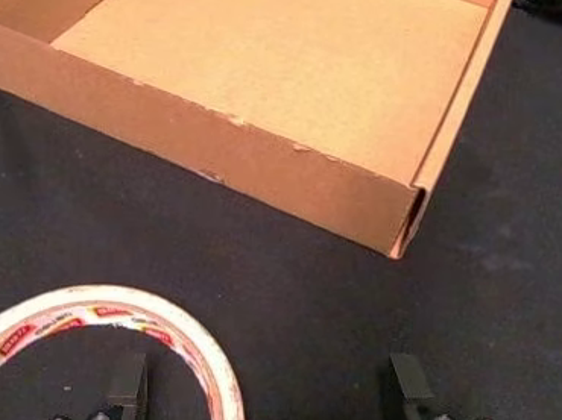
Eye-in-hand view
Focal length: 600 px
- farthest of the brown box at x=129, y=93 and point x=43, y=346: brown box at x=129, y=93
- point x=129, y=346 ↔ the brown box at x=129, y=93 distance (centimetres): 9.5
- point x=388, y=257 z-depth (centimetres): 22.5
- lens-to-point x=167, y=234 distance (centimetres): 22.3
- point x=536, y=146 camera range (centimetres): 27.2
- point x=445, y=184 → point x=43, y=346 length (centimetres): 16.7
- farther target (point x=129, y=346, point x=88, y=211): point x=88, y=211
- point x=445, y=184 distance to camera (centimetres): 25.2
